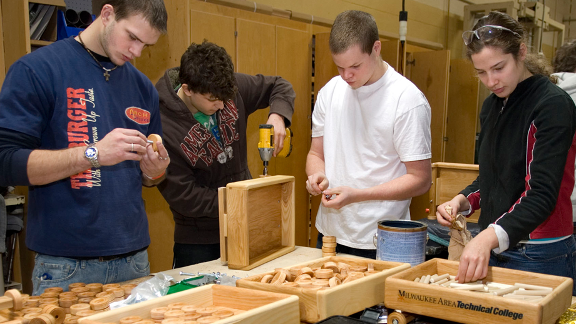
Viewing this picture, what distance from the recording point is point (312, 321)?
3.84ft

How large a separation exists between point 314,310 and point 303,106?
9.99 feet

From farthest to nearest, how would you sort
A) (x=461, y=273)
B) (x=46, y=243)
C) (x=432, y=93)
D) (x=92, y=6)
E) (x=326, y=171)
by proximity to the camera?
(x=432, y=93) > (x=92, y=6) > (x=326, y=171) > (x=46, y=243) > (x=461, y=273)

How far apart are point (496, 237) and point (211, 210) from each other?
48.2 inches

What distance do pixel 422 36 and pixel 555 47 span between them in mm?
4243

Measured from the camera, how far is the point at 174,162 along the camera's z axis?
6.90 ft

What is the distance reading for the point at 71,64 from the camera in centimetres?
158

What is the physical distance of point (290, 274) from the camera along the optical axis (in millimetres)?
1361

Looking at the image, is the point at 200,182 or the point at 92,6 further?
the point at 92,6

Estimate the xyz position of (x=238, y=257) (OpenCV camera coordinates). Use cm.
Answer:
(-18, 35, 171)

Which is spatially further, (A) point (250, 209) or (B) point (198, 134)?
(B) point (198, 134)

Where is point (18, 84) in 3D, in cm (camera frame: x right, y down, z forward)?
(-83, -24, 143)

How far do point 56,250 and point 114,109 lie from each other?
52cm

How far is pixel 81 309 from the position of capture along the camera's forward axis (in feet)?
3.99

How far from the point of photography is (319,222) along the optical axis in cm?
206

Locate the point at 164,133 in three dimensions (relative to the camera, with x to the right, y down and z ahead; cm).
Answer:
(-56, -13, 212)

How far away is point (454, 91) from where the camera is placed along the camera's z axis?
5.68m

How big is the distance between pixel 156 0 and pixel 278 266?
1.05 m

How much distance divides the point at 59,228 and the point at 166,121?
0.75 meters

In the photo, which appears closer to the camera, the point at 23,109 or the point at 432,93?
the point at 23,109

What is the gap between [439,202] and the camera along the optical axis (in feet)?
10.1

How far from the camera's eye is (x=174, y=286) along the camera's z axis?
145 cm

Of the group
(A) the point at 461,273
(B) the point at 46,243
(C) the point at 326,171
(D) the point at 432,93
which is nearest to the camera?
(A) the point at 461,273
